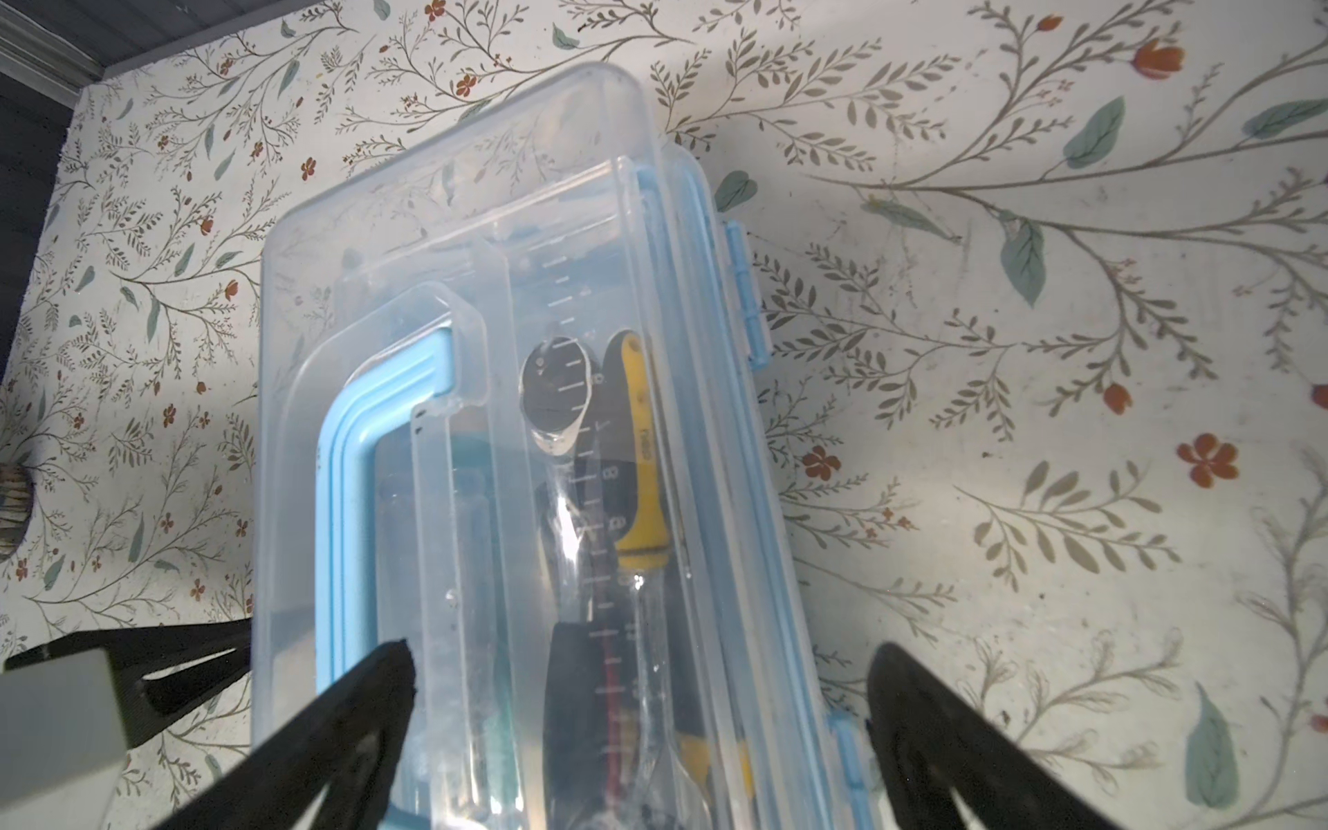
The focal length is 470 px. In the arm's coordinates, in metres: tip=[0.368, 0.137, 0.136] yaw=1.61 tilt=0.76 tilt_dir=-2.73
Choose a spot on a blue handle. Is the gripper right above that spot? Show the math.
Blue handle: at (375, 404)
Going straight down, the gripper lands at: (727, 587)
Gap right in the picture ≈ -0.076 m
Gap up in the picture ≈ 0.058 m
Picture right, in the arm's axes = (cos(yaw), sin(yaw)) = (cos(1.61), sin(1.61)) = (-0.039, 0.999)
Picture up, in the arm's axes = (-sin(yaw), cos(yaw)) = (-0.999, -0.039)
Move = gap right × picture right + gap up × picture up = -0.076 × (-0.039, 0.999) + 0.058 × (-0.999, -0.039) = (-0.055, -0.078) m
Target = tip + move = (0.368, 0.137) + (-0.055, -0.078) = (0.313, 0.059) m
Length of the move = √((-0.055)² + (-0.078)²) = 0.095 m
Lined up (within 0.02 m)? 0.095 ≥ 0.02, so no
